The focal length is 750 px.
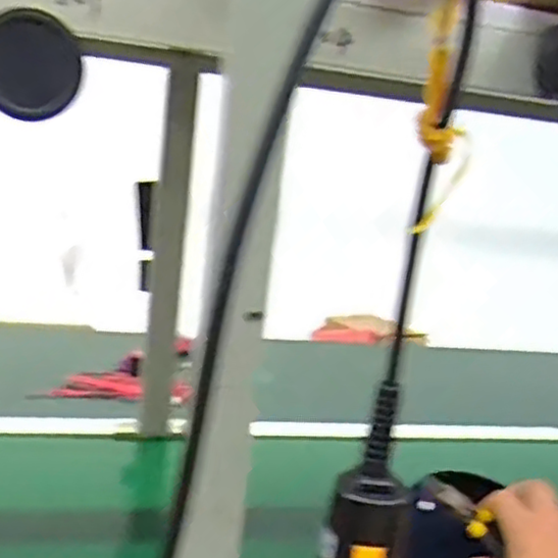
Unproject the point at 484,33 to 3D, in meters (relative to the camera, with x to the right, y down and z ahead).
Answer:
(0.159, -0.191, 0.581)

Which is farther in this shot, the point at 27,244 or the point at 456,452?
the point at 27,244

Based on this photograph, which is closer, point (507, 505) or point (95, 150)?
point (507, 505)

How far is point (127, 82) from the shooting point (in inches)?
79.49

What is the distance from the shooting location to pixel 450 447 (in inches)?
43.18

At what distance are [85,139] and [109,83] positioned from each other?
31.7 centimetres

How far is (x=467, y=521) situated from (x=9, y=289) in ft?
7.352

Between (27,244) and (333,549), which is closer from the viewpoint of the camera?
(333,549)

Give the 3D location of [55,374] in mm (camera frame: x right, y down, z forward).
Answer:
(-323, 139, 1080)

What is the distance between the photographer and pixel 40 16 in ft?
1.425

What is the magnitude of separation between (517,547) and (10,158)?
2165 millimetres

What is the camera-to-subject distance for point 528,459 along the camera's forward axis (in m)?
1.152

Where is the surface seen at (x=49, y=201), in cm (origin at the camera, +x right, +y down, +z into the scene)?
(-74.6, -25.2, 244.2)

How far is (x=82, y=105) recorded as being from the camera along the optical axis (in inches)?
85.80

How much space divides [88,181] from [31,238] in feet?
1.008

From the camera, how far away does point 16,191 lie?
2.438 meters

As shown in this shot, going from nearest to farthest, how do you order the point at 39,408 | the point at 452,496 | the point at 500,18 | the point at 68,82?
the point at 68,82, the point at 500,18, the point at 452,496, the point at 39,408

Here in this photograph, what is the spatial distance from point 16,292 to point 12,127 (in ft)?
1.892

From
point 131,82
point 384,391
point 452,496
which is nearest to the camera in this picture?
point 384,391

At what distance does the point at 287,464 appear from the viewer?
0.952 m

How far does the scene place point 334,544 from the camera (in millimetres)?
295

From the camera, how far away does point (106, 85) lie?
206.8 centimetres

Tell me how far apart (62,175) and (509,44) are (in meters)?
2.044
